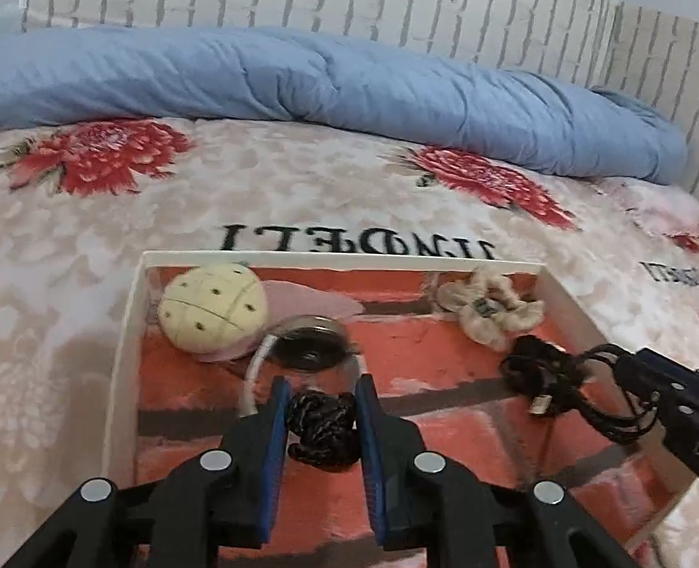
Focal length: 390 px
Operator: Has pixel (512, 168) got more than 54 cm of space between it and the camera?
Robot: Yes.
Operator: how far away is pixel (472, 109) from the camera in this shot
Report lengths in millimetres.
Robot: Approx. 646 mm.
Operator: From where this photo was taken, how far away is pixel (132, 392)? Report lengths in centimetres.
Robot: Approx. 16.6 cm.
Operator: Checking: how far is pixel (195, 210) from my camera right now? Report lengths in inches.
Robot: Approx. 13.2 in.
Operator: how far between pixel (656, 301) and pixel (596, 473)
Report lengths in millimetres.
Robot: Approx. 338 mm.
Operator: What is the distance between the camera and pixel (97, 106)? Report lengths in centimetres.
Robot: Approx. 47.5 cm.
